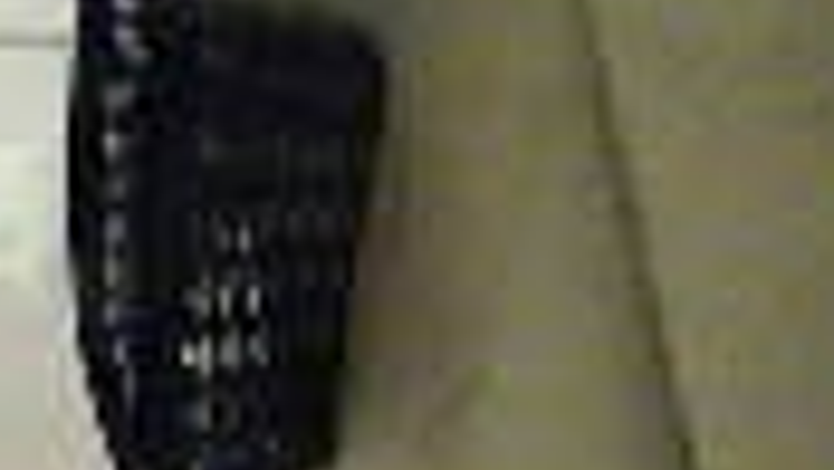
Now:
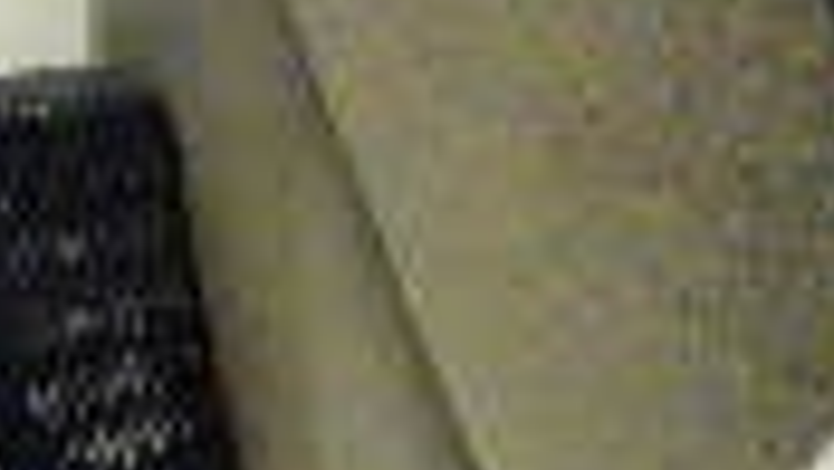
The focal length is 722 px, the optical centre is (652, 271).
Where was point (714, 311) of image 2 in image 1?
out of view
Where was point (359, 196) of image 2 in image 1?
[629, 178]
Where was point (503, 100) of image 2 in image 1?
[833, 144]
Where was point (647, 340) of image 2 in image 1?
out of view
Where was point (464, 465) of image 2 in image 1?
[664, 413]
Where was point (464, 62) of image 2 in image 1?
[800, 107]
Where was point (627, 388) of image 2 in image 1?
out of view
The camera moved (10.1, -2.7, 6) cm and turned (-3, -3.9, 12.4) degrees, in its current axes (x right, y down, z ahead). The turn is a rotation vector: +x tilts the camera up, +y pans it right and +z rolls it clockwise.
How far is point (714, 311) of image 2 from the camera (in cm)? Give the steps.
Match in image 1: out of view, so can't triangulate
Depth ≈ 14.4 cm
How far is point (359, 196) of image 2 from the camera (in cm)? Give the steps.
Match in image 1: (629, 178)
Lens distortion: too large to triangulate
Depth ≈ 23.6 cm
